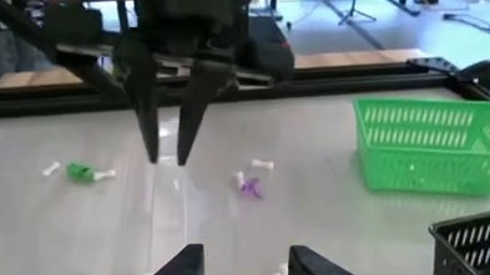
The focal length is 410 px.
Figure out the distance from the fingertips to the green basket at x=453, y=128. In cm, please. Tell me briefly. From the fingertips, the distance to the green basket at x=453, y=128 comes to 44.3 cm.
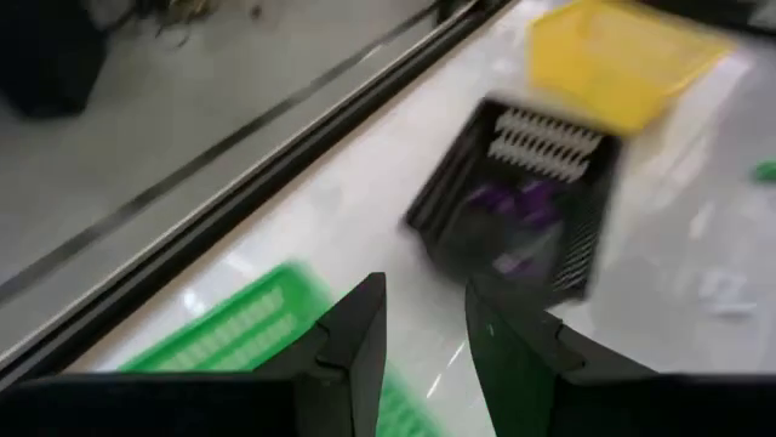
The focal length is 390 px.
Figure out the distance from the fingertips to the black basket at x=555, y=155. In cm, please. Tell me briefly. From the fingertips, the distance to the black basket at x=555, y=155 comes to 24.8 cm.
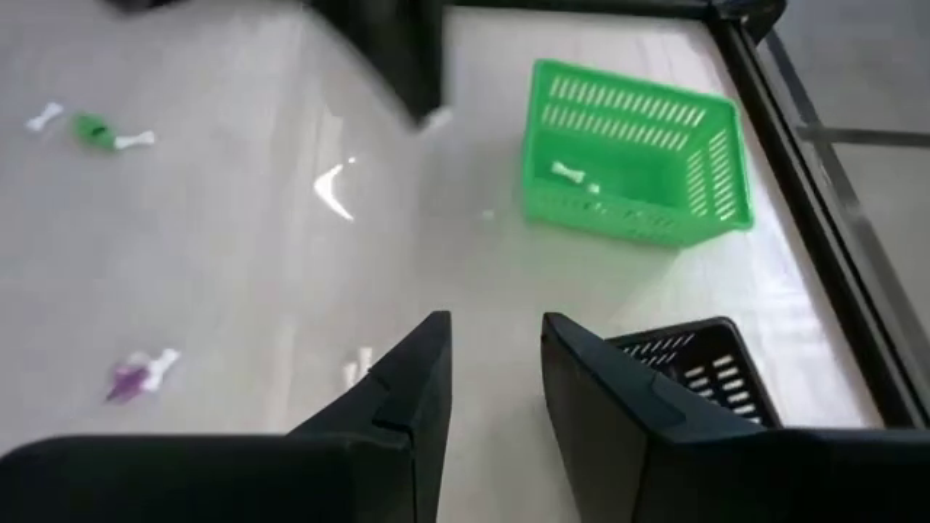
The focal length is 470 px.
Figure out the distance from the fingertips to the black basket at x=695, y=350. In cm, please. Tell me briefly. From the fingertips, the distance to the black basket at x=695, y=350 comes to 21.4 cm.
